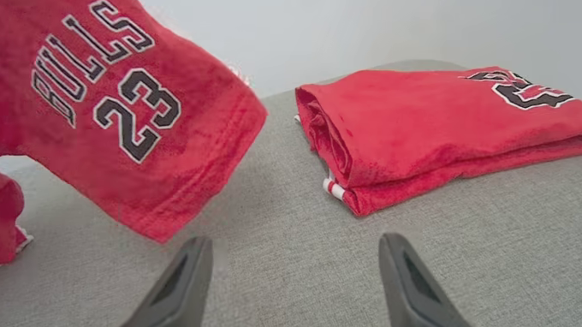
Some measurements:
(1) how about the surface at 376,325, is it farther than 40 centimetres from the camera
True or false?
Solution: False
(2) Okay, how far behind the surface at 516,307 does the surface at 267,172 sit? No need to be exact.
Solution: Compared with the surface at 516,307, the surface at 267,172 is farther from the lens by 14 centimetres.
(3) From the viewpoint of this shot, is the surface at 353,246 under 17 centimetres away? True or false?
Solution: False
